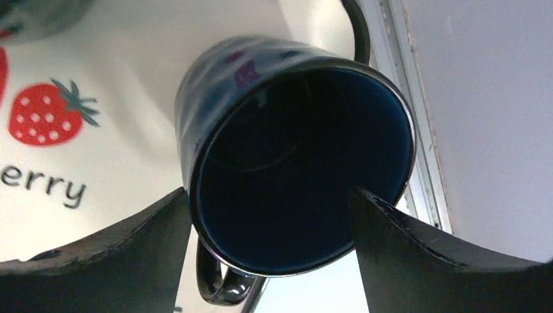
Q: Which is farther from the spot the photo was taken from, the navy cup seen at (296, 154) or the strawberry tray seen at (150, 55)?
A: the navy cup
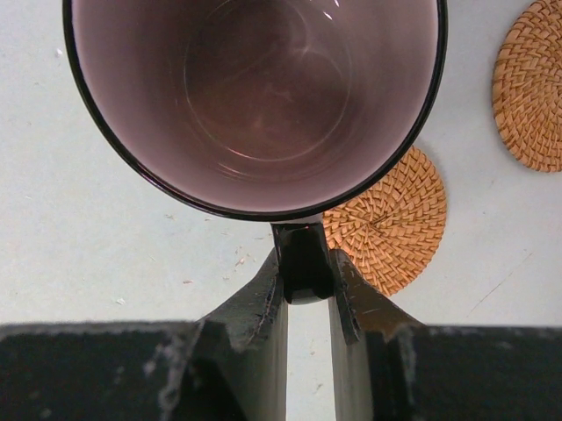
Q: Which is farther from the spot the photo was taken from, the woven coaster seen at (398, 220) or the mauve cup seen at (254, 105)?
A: the woven coaster
